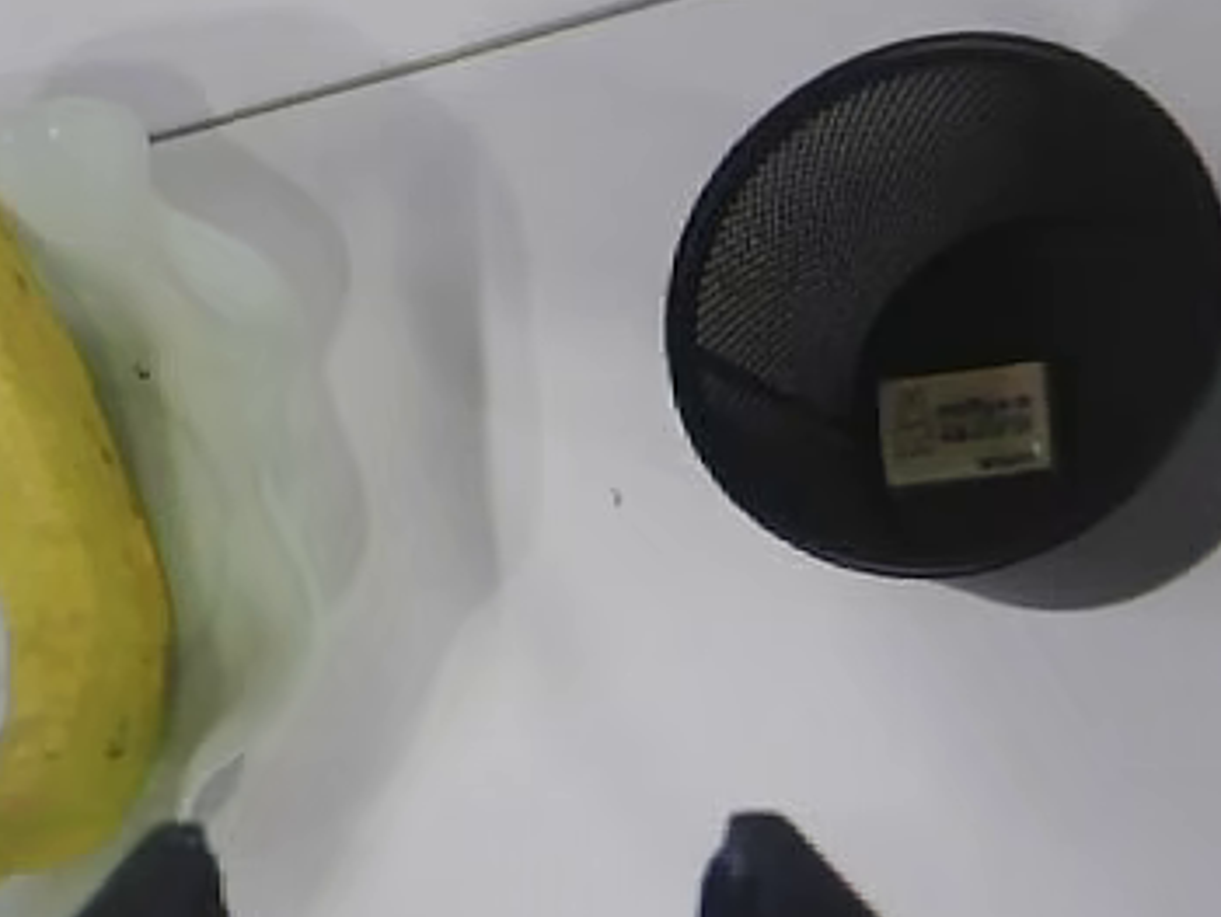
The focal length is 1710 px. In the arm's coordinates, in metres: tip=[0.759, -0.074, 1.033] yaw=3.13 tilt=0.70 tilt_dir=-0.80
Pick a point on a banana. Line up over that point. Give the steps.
Banana: at (5, 374)
Spot straight below the gripper: (1071, 686)
Offset right in the image ~ -0.249 m
Offset up in the image ~ 0.074 m
Image right, in the arm's axes = (cos(yaw), sin(yaw)) = (cos(3.13), sin(3.13)) = (-1.000, 0.012)
Image up, in the arm's axes = (-sin(yaw), cos(yaw)) = (-0.012, -1.000)
Move = offset right * image right + offset up * image up = -0.249 * (-1.000, 0.012) + 0.074 * (-0.012, -1.000) = (0.248, -0.077) m
Goal = tip + move = (0.759, -0.074) + (0.248, -0.077) = (1.007, -0.151) m
Distance to move = sqrt(0.248**2 + (-0.077)**2) = 0.260 m
Lined up to begin with (within 0.02 m)? 0.260 >= 0.02, so no
